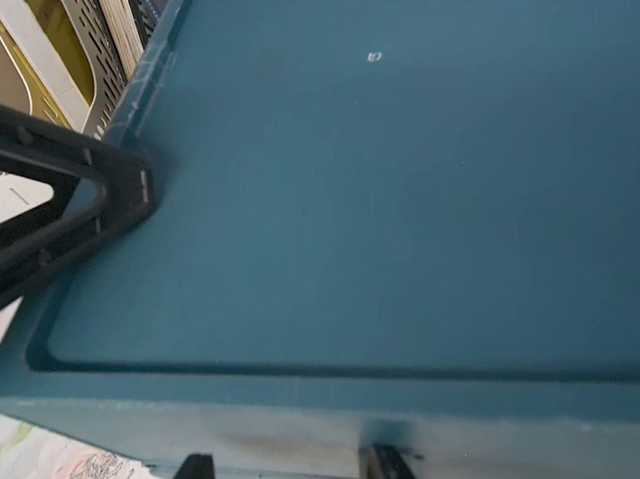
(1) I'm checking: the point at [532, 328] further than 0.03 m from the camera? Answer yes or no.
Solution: yes
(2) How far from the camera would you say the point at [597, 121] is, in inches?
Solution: 4
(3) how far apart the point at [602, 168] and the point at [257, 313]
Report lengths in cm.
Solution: 8
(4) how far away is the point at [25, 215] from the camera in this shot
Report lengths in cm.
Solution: 10
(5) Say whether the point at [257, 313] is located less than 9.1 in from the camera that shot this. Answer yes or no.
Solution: yes
